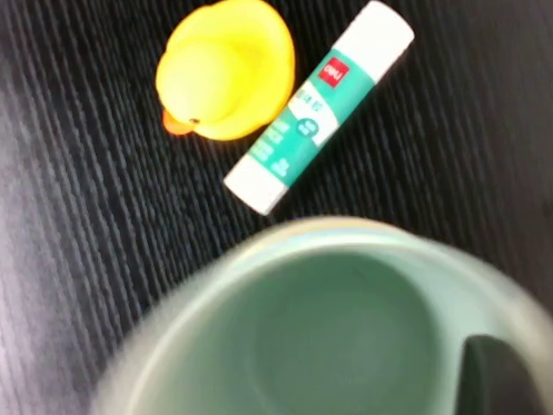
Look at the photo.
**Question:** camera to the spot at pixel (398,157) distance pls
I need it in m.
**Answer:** Approx. 0.282 meters

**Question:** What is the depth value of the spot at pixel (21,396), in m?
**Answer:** Approx. 0.298 meters

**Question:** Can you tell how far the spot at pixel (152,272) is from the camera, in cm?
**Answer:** Approx. 29.1 centimeters

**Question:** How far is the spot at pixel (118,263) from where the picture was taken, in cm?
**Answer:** Approx. 29.2 centimeters

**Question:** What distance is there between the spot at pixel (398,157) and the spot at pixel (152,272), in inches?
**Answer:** Approx. 4.6 inches

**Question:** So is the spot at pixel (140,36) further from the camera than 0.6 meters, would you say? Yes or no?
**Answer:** No

